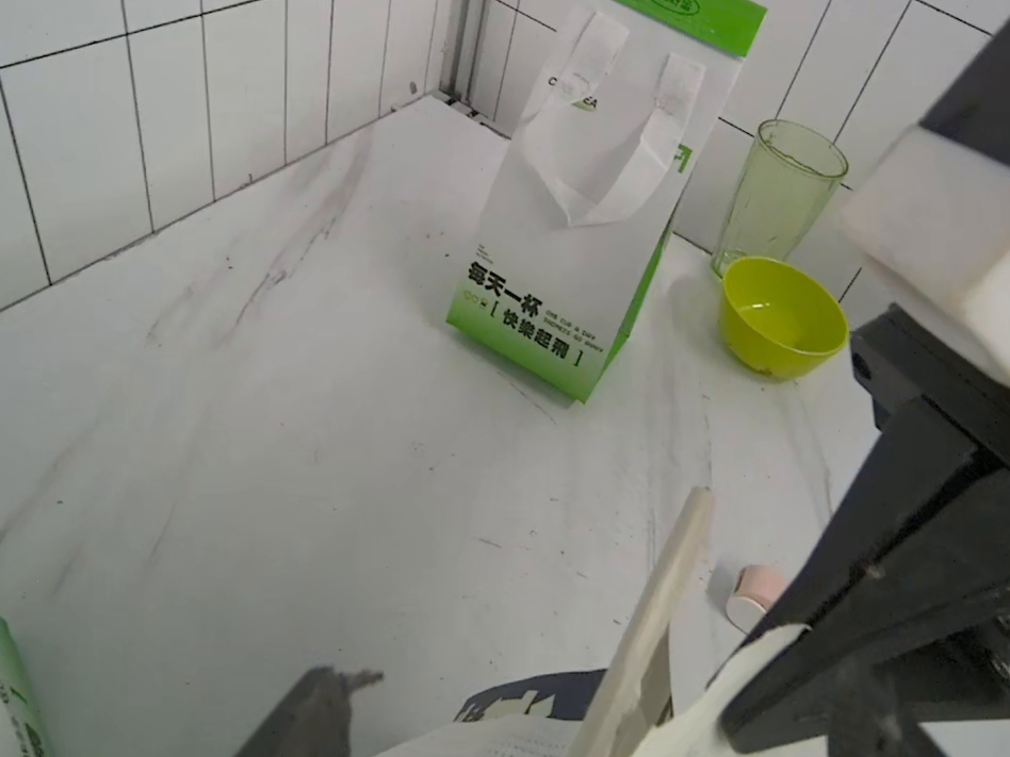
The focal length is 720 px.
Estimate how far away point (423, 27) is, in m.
0.746
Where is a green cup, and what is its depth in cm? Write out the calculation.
Position in the image: (796, 166)
Opposite edges: (760, 255), (811, 129)
Size in pixels = √((811 − 760)² + (255 − 129)²) = 136 px
Real size ≈ 11.4 cm
Distance = focal length × real size / size in pixels = 720 × 11.4 / 136 = 60.4 cm
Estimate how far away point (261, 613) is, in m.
0.362
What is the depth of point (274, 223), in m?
0.564
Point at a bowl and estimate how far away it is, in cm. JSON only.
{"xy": [796, 308], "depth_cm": 64.1}
